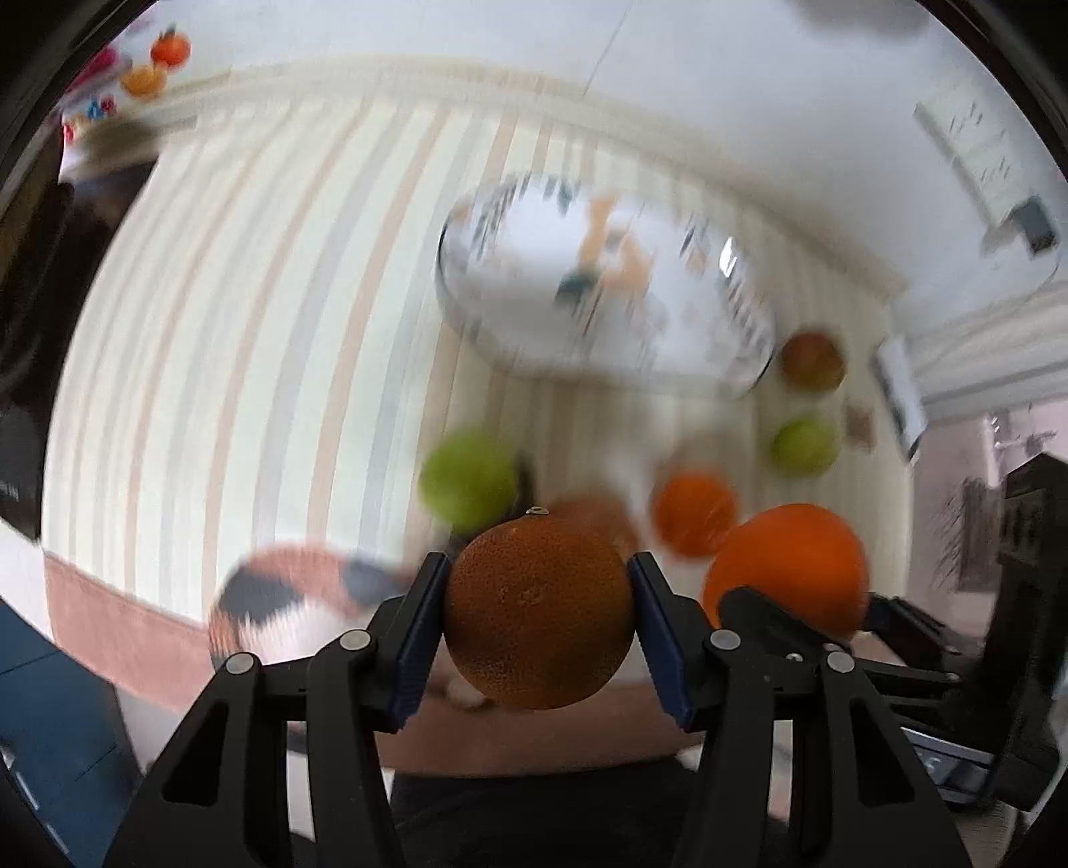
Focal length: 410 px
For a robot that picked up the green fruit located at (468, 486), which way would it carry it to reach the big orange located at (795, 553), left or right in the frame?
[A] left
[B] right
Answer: B
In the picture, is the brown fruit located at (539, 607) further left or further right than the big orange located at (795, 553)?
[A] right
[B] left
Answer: B
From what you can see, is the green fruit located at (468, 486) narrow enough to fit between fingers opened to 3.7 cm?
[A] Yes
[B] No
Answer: B
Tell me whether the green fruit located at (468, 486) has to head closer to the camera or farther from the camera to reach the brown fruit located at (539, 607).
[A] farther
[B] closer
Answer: B
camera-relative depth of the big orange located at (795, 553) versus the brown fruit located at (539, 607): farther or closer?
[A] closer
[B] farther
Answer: B
